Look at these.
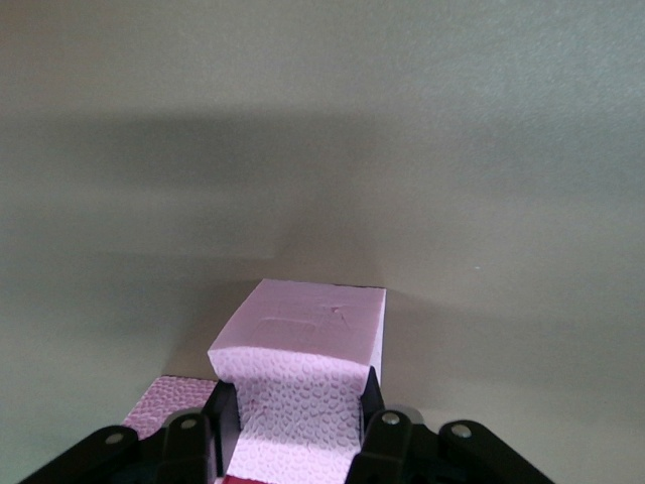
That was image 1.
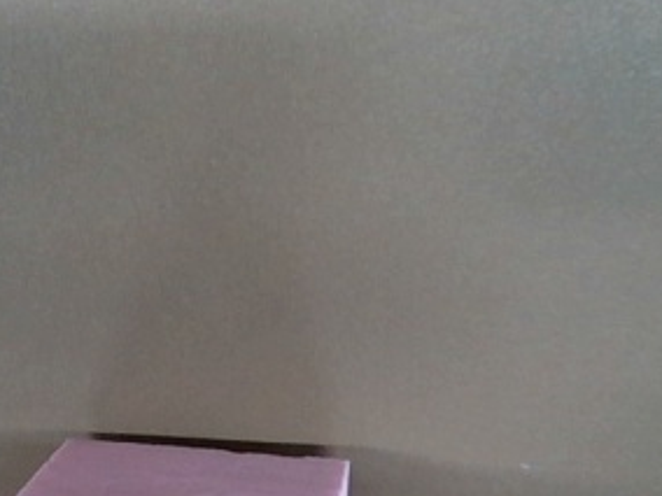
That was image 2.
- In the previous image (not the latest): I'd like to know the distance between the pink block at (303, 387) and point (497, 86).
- 13.2 cm
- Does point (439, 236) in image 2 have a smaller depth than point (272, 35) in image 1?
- no
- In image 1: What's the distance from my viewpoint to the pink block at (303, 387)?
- 13.4 cm
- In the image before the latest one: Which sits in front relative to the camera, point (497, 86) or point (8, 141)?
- point (497, 86)
